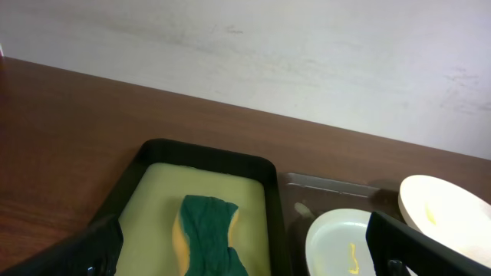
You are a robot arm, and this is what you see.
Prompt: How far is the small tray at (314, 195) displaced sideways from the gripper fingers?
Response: 10.8cm to the right

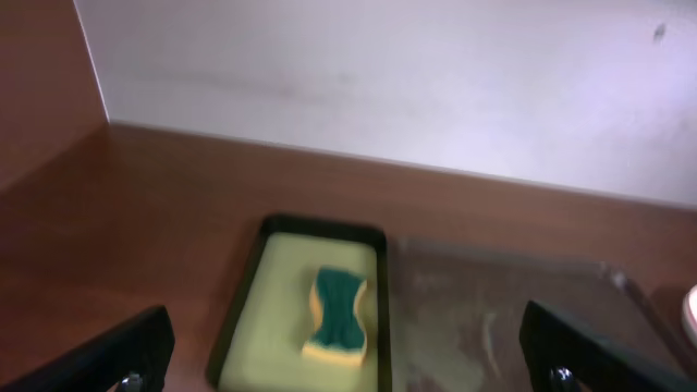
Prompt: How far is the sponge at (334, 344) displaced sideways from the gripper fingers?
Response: 1.6cm to the left

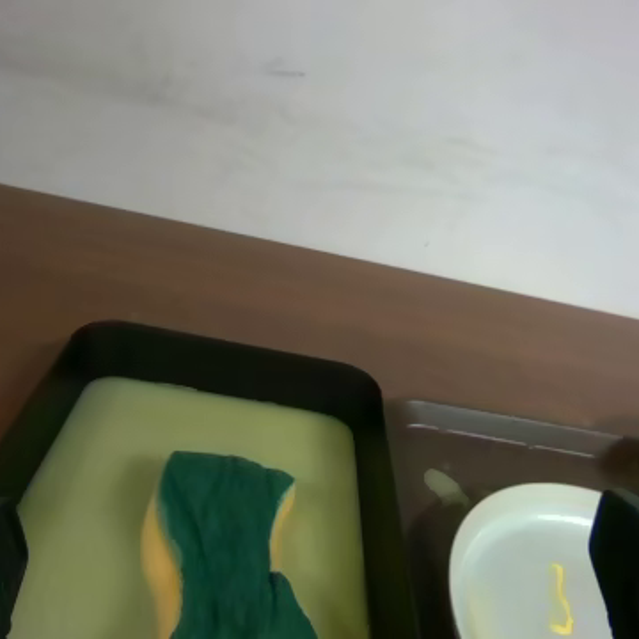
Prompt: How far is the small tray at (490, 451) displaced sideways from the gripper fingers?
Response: 12.3cm to the right

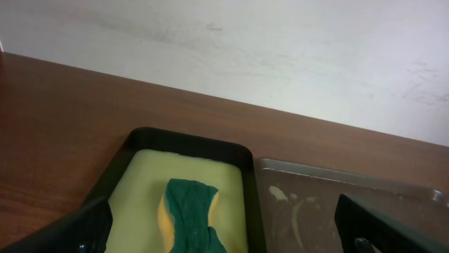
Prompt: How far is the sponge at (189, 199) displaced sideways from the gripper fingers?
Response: 4.1cm to the left

